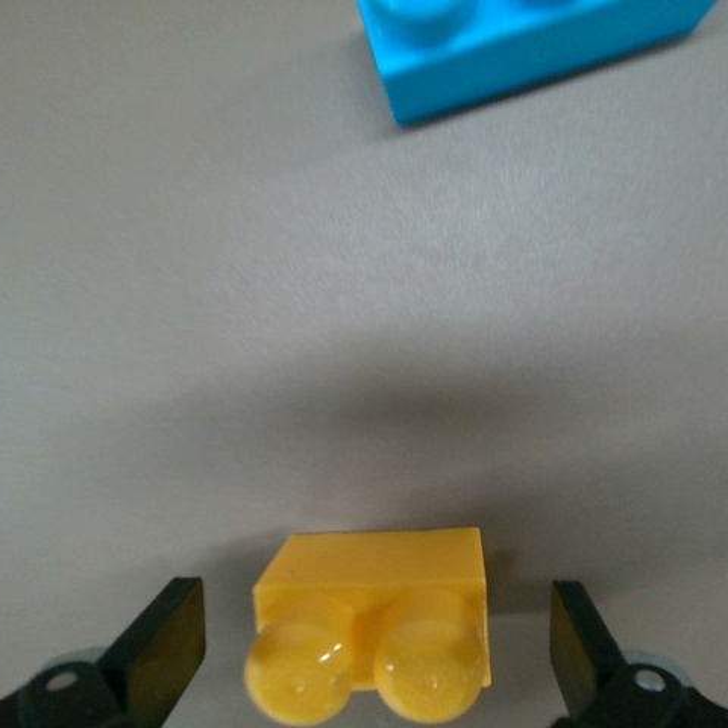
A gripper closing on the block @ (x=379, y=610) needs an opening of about 5.7cm.
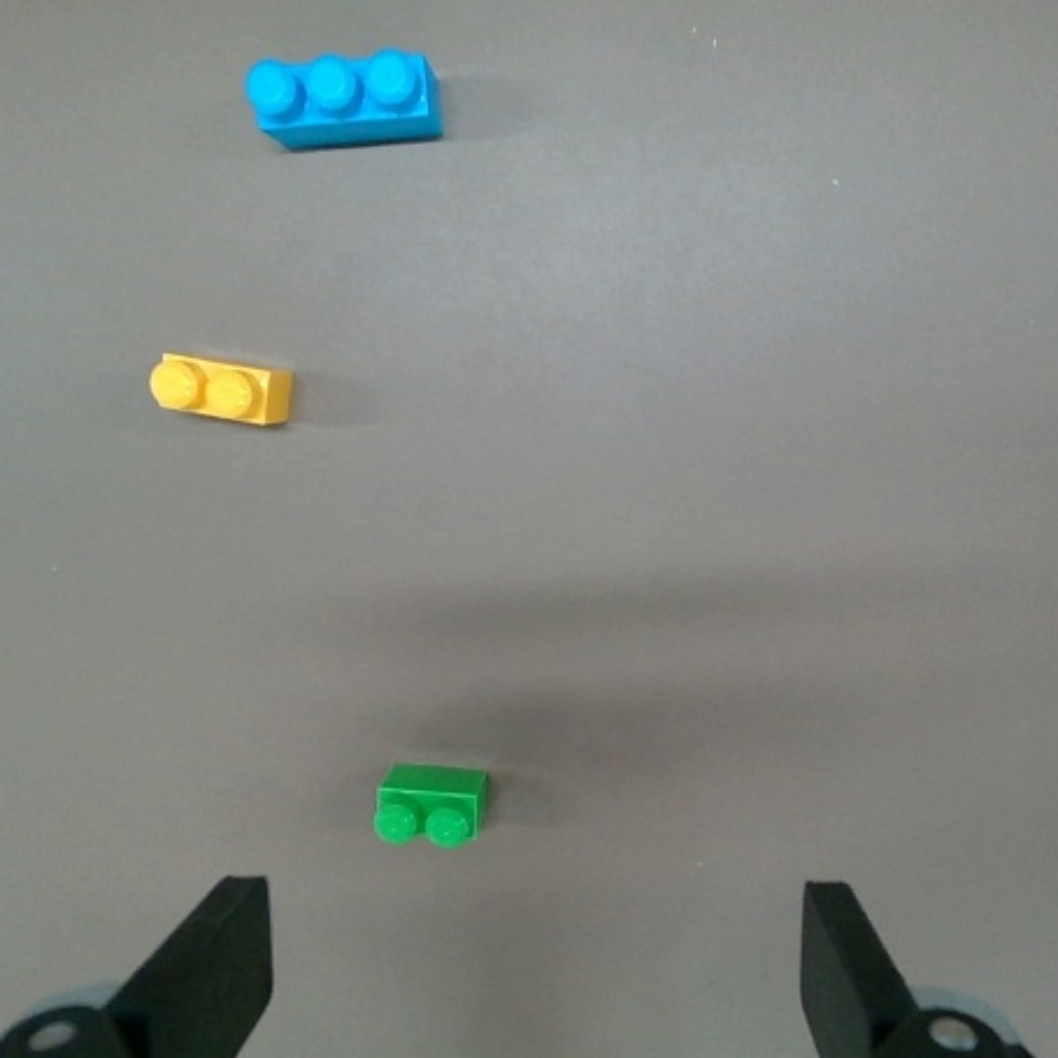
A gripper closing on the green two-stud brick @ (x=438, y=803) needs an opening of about 6.7cm.
